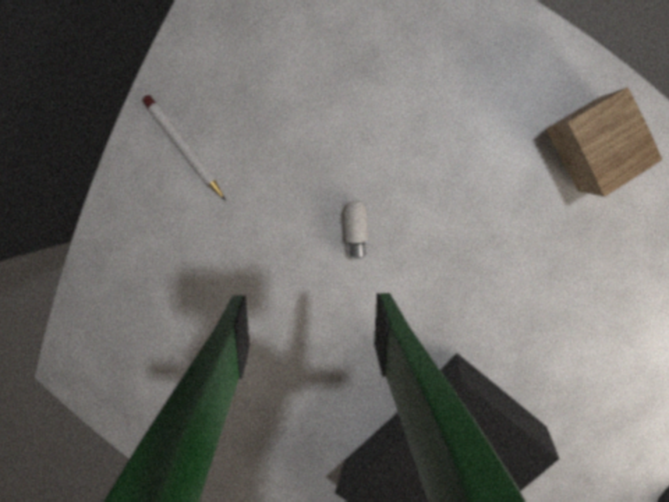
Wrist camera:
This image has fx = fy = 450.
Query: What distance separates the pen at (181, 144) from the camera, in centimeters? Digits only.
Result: 37.6
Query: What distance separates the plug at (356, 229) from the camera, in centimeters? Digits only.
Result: 35.3
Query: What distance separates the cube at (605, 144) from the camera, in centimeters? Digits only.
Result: 26.9
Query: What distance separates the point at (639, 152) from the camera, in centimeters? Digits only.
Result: 26.5
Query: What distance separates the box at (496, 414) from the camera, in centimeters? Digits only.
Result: 32.4
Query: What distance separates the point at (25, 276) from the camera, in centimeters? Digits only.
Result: 160.5
